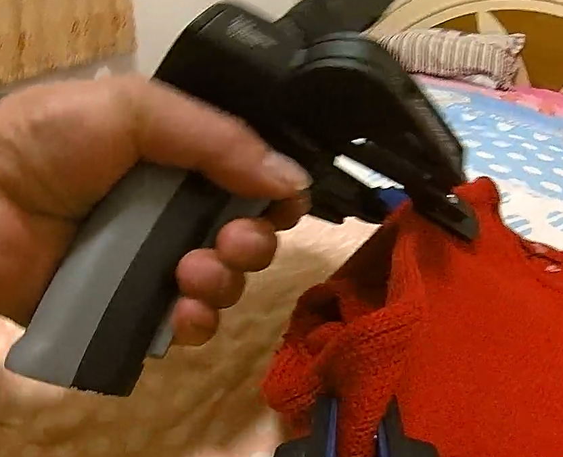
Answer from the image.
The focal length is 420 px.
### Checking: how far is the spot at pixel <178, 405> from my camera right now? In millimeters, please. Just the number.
175

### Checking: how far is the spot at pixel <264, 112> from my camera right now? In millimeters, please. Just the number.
125

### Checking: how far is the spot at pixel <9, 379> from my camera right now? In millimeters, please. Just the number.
189

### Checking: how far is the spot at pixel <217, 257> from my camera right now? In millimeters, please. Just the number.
128

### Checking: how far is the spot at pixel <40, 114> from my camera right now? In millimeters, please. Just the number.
98

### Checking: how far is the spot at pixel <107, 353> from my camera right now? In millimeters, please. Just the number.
109

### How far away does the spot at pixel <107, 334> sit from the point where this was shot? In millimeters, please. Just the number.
109

